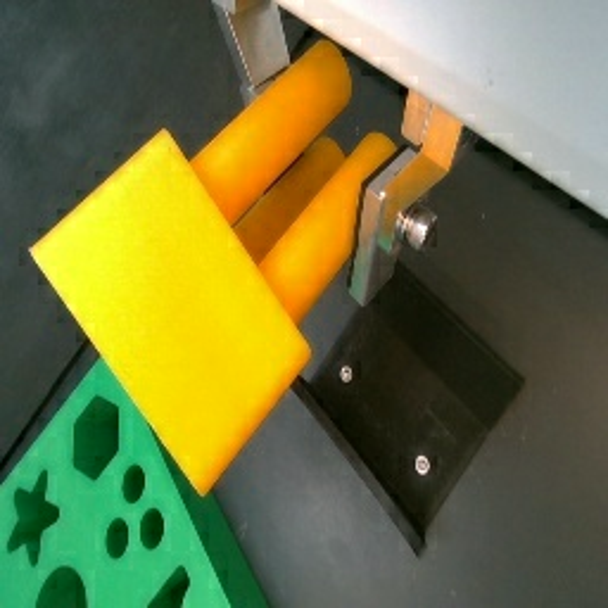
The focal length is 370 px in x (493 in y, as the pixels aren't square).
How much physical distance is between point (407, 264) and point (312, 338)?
0.309ft

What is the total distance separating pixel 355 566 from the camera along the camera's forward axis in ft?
0.90

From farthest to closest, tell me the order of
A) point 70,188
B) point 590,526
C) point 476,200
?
1. point 70,188
2. point 476,200
3. point 590,526

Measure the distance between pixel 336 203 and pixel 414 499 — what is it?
209mm

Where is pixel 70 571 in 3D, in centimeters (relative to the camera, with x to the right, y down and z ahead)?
(-18.9, 16.6, 30.7)

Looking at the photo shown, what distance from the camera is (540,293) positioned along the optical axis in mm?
280

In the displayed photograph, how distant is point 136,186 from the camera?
9.5 cm

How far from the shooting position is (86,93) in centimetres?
35.2

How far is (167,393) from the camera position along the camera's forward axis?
0.09m

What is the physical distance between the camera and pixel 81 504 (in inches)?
11.83

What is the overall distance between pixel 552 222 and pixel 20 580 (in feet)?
1.57

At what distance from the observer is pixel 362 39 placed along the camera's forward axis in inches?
3.18

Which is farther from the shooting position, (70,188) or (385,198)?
(70,188)

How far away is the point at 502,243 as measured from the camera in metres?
0.30

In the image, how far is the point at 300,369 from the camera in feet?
0.35

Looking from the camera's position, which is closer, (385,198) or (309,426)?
(385,198)

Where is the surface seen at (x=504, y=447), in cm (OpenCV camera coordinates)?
(14.9, 7.6, 26.4)

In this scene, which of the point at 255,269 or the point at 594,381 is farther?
the point at 594,381

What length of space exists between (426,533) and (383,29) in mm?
263

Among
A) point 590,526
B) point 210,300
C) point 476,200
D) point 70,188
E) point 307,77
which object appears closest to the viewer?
point 210,300

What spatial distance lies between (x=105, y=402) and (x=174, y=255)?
0.29 m

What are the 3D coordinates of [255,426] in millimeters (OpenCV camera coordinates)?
(-11, 24, 99)

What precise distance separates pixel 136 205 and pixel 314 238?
5.1 centimetres
